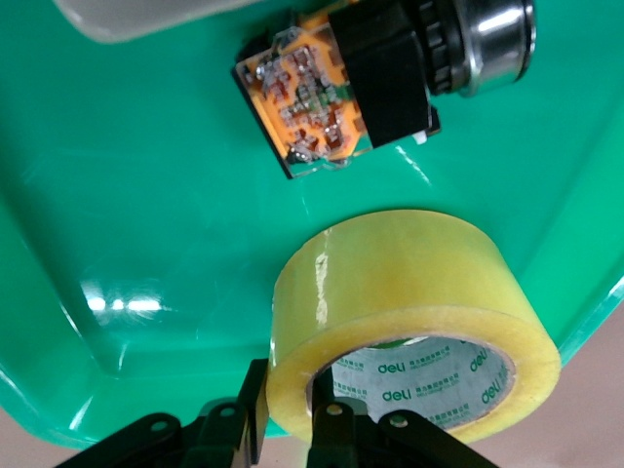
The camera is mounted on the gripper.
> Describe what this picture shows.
A black gripper is at a roll of clear yellowish tape in a green tray, which also holds a black device with a silver-rimmed end and orange internals, with part of a grey object at the top edge.
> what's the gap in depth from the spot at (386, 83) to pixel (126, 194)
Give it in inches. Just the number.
1.7
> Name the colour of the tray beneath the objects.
The tray is green.
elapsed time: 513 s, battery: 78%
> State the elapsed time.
The elapsed time is 513 s.
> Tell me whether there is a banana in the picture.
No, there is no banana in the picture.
